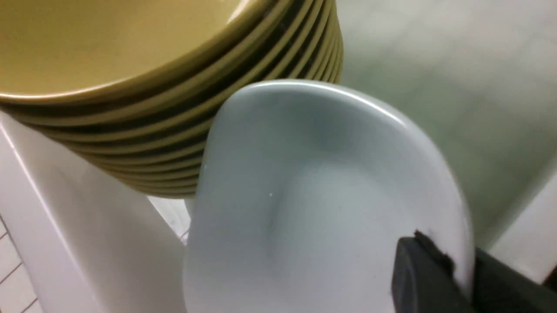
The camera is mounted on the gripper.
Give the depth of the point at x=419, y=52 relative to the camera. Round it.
40 centimeters

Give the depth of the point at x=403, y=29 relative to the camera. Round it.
42 centimeters

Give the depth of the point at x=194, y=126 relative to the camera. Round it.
22 centimeters

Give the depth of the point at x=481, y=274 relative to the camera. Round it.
9 centimeters

